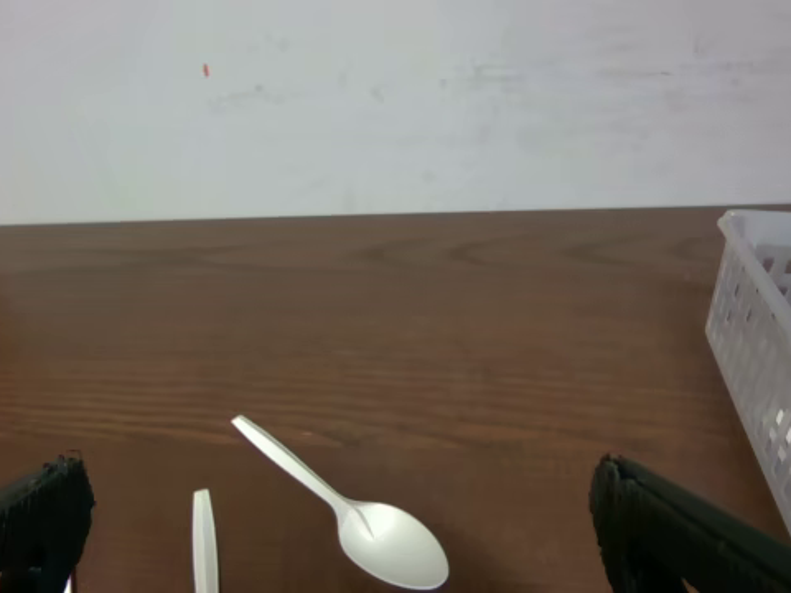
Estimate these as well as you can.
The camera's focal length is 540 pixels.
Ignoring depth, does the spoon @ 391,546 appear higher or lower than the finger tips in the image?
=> lower
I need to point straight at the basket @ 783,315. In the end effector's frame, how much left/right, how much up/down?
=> right 21.8 cm; down 4.9 cm
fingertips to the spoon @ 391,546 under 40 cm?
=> yes
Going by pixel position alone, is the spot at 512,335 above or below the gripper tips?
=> above
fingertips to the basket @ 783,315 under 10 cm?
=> no
